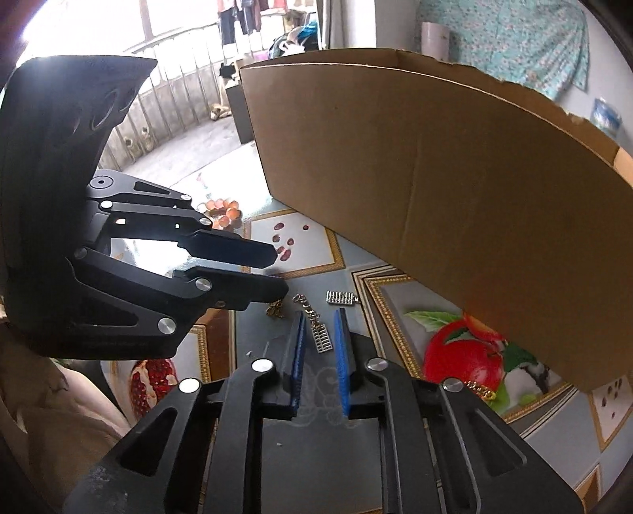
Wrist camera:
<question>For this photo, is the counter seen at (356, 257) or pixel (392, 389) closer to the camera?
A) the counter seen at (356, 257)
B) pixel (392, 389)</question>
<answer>B</answer>
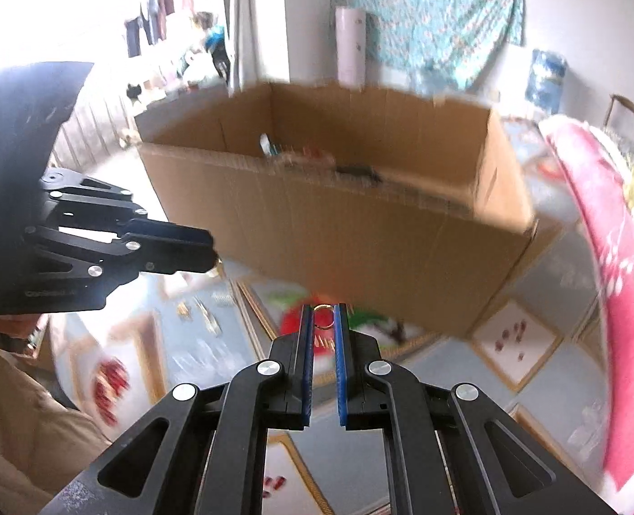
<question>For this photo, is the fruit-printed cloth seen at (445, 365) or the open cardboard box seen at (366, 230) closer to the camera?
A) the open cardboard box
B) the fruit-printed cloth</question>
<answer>A</answer>
